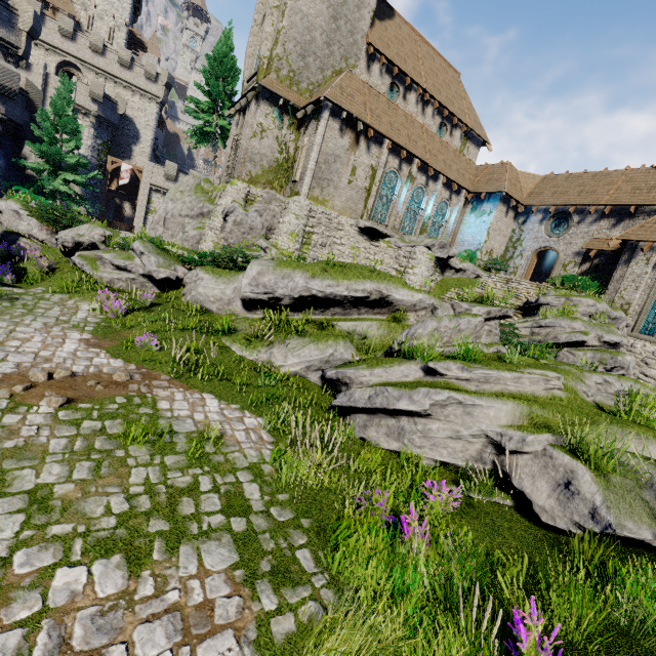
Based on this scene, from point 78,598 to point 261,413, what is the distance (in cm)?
451

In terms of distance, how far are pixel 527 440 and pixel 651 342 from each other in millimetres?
18024

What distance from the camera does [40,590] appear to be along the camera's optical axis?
119 inches

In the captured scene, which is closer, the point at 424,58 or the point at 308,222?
the point at 308,222

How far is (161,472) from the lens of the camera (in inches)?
191

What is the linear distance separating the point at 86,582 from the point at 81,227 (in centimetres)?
1597

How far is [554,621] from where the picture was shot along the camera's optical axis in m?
3.61

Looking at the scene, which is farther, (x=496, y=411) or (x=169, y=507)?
(x=496, y=411)

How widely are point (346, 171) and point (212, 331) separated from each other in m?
16.2

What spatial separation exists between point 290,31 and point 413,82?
10.3 meters

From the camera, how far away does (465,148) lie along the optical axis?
30.4 meters

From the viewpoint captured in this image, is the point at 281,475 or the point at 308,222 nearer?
the point at 281,475

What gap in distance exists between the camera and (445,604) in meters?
3.86

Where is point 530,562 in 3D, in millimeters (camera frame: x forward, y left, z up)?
(4684, -2891, -3344)

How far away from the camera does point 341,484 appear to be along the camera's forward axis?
5836 mm

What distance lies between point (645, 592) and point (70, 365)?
32.7 ft

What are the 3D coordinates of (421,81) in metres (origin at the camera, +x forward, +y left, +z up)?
(25.73, -7.36, 19.34)

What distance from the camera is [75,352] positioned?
25.3 ft

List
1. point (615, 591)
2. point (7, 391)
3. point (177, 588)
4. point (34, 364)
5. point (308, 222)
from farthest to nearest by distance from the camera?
point (308, 222), point (34, 364), point (7, 391), point (615, 591), point (177, 588)

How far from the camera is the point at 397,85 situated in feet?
82.2

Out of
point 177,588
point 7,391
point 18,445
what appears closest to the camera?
point 177,588

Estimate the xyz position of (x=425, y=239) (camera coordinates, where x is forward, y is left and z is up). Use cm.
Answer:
(2103, -628, 569)

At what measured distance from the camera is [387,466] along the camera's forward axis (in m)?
6.56
